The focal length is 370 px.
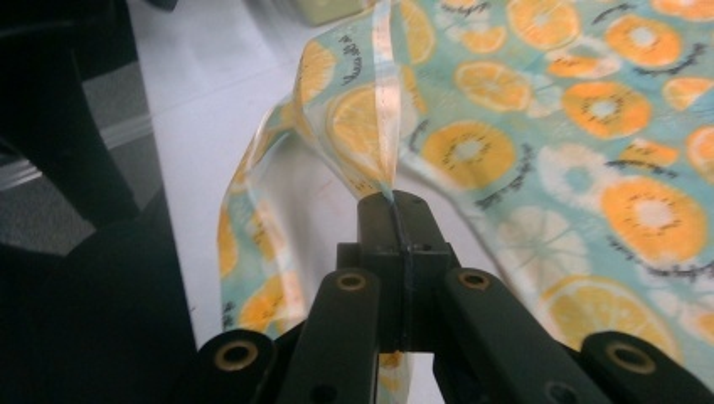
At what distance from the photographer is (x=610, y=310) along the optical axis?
14.7 cm

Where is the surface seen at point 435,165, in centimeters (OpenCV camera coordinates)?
(4.4, -2.0, 20.3)

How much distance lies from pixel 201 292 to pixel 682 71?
1.026 feet

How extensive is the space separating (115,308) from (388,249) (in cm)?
20.0

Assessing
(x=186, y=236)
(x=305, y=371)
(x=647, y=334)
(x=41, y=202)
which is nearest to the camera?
(x=305, y=371)

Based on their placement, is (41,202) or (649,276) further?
(41,202)

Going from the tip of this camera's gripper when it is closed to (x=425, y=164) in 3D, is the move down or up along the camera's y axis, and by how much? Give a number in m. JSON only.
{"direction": "up", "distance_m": 0.028}

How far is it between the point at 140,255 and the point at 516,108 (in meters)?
0.245

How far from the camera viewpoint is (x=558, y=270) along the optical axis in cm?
15.9

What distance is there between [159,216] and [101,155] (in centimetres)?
25.0

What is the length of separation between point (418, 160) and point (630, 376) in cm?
16.3

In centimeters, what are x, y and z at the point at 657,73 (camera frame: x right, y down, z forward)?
(18.9, -8.1, 22.8)

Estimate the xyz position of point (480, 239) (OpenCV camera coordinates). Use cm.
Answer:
(6.2, 1.9, 18.1)

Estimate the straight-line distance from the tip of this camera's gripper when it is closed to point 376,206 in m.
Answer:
0.007

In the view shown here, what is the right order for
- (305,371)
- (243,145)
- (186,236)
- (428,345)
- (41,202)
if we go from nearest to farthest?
1. (305,371)
2. (428,345)
3. (186,236)
4. (243,145)
5. (41,202)

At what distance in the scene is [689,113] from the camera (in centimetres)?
21.0

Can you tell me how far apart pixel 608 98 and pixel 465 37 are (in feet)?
0.319

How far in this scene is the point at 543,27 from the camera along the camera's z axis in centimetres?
25.5

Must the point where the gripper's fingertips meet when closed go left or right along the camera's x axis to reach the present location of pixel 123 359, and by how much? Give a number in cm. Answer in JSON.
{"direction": "left", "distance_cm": 13.4}

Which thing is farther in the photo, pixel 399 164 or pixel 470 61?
pixel 470 61

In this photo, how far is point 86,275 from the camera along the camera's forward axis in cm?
22.7

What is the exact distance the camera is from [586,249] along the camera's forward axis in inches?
6.38

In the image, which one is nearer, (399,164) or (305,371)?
(305,371)

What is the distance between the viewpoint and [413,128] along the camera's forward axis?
215 mm

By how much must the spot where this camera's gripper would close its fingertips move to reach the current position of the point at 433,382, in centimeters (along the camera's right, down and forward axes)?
(2.3, 6.9, 4.0)

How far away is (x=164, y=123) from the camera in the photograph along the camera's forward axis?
250 mm

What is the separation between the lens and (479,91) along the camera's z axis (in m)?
0.222
